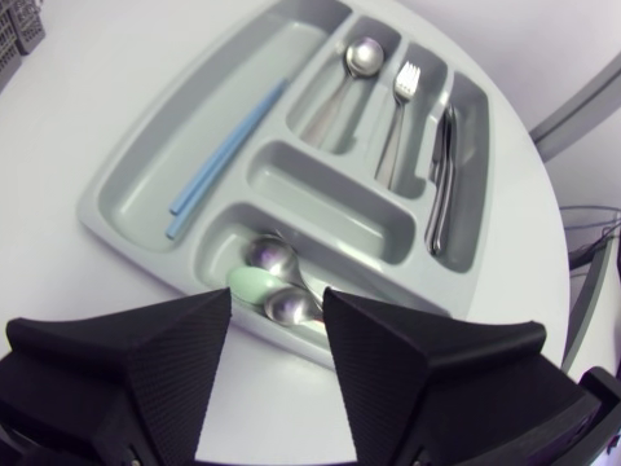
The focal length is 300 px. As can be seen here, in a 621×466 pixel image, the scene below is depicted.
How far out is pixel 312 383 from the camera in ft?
0.627

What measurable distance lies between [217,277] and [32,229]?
0.166 metres

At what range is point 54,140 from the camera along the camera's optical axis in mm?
184

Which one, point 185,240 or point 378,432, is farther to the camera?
point 185,240

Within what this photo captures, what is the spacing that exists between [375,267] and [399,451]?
135 millimetres

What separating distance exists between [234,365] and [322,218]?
124 mm

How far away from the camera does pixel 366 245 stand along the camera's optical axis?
8.74 inches

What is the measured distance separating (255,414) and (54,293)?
0.564 ft

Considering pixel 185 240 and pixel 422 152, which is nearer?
pixel 185 240

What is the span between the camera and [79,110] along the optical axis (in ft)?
0.654

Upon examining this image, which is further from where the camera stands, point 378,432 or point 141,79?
point 141,79

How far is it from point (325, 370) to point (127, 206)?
0.190m

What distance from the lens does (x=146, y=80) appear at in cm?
23.0

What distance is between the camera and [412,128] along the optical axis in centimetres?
29.4

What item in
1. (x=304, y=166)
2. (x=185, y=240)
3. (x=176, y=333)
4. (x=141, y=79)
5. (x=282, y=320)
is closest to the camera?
(x=176, y=333)

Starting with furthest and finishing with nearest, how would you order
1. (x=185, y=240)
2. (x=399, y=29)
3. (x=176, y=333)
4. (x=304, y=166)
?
(x=399, y=29)
(x=304, y=166)
(x=185, y=240)
(x=176, y=333)

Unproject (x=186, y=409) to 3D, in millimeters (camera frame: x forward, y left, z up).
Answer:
(77, 38, -59)

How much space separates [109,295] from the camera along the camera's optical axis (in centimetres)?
16.8

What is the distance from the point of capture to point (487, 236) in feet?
0.726

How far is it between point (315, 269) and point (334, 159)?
0.259ft

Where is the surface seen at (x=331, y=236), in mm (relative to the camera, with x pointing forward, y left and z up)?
(186, -14, -2)

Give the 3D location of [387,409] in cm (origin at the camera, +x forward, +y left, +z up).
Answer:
(6.8, -2.2, -4.8)

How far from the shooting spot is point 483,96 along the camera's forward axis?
0.296 meters
